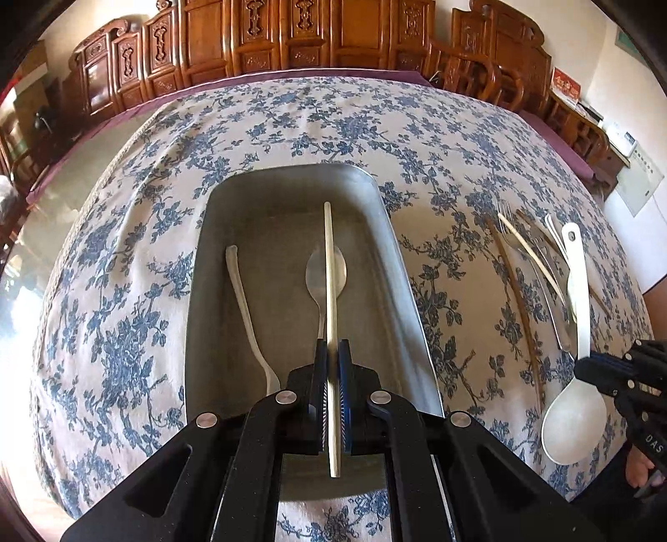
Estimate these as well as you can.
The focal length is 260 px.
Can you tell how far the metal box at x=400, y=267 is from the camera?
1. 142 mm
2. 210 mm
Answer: 1
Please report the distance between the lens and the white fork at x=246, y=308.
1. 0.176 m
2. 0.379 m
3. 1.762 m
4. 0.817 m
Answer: 1
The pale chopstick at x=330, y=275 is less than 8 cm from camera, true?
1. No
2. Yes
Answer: 1
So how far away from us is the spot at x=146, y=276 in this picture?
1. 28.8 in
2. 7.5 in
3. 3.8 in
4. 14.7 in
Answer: 2
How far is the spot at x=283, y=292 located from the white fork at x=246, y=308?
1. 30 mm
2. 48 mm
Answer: 1
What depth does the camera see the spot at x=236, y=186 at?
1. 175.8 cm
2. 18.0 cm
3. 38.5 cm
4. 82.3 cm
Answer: 2
